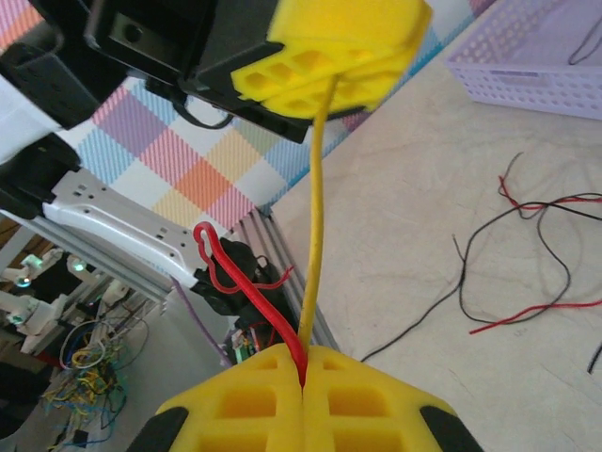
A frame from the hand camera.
- Given point (465, 181) and point (455, 363), return the one closer to the camera.
- Point (455, 363).
- please estimate depth for point (292, 414)
[cm] Round it.
- 6 cm.
- Could you check which is nearer to the camera, point (63, 428) or point (564, 339)?
- Point (564, 339).
- I'd like the distance from the camera to point (195, 39). [cm] Round it.
- 14 cm.
- What's the depth of point (202, 290) in this frame, in cm? Round it.
- 47 cm.
- If I drew a straight line from point (202, 290) to point (465, 181), how long would it be, in cm? Round it.
- 37 cm.
